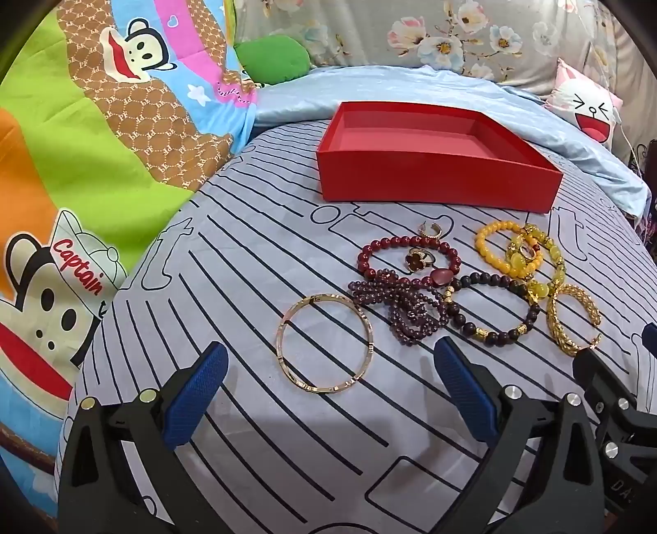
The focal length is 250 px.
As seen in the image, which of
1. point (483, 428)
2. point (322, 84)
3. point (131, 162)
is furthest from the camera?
point (322, 84)

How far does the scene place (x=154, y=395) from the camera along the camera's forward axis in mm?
64

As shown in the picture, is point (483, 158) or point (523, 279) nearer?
point (523, 279)

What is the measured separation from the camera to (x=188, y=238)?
21.1 centimetres

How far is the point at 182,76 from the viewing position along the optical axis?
321 millimetres

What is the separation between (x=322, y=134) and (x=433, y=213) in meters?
0.26

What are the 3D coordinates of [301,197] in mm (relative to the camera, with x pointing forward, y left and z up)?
(236, 27, 67)

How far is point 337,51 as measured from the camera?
0.83m

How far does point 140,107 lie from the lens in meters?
0.25

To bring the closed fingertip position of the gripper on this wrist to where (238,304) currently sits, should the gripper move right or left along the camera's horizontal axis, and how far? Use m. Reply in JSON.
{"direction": "left", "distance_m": 0.059}

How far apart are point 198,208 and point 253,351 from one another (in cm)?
18.7

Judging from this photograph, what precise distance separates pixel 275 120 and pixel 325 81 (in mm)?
389

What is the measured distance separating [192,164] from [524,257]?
1.384ft

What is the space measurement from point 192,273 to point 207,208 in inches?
3.71

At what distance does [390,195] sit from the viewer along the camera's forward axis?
0.21m

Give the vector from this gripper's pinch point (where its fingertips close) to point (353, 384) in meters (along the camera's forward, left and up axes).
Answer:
(-0.013, -0.013, -0.024)

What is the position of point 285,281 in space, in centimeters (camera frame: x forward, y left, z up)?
(16.8, 2.9, -1.0)

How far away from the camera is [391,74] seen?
2.450 feet

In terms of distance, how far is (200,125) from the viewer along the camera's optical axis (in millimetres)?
363

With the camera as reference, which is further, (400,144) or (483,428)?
(400,144)

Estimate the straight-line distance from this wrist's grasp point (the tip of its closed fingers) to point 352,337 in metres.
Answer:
0.01

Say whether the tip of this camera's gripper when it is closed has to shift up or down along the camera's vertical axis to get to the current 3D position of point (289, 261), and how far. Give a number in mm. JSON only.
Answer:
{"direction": "up", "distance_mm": 39}

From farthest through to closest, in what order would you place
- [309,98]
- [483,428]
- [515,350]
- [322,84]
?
[322,84]
[309,98]
[515,350]
[483,428]

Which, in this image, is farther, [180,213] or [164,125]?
[164,125]

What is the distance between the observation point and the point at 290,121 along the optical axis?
426mm

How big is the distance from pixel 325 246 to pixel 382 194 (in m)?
0.07

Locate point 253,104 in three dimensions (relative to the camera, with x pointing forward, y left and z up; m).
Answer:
(0.425, 0.155, 0.332)
